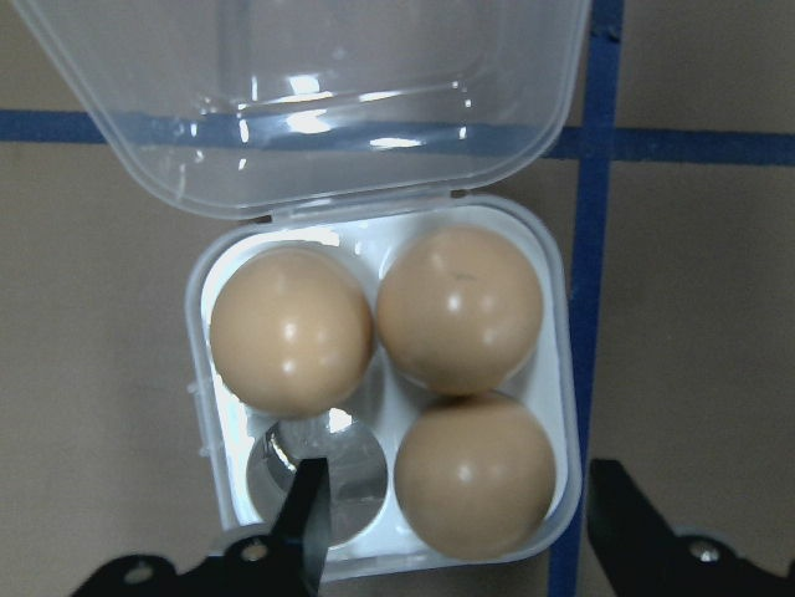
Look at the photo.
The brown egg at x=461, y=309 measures 0.041 m across.
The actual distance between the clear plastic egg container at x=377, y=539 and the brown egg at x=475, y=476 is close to 0.048 m.
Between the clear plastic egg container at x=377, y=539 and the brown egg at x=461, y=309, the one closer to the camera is the brown egg.
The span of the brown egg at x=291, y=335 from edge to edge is 0.039 m.
